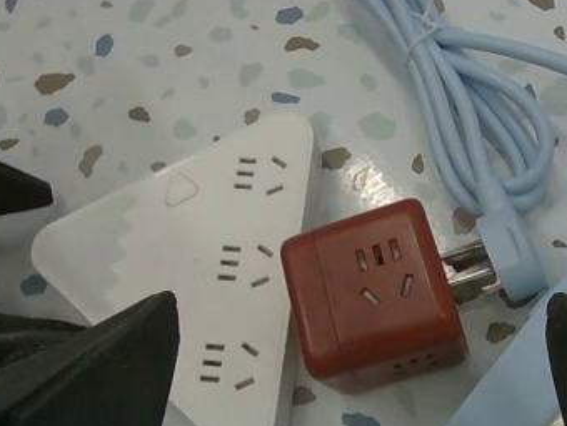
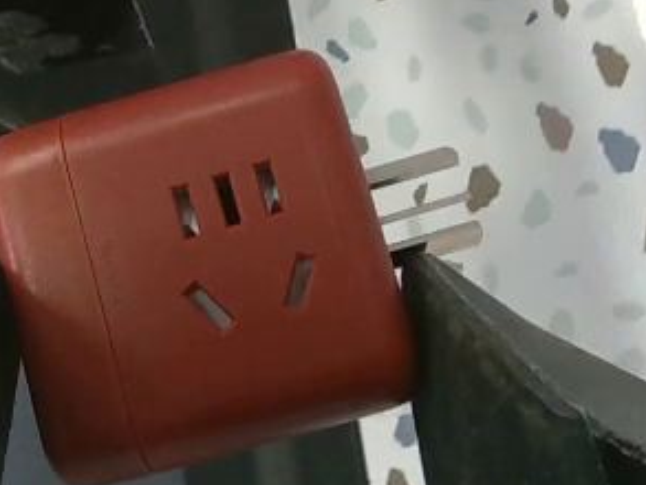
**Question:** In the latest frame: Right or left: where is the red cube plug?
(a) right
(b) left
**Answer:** (b) left

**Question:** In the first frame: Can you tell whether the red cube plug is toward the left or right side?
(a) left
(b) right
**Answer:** (b) right

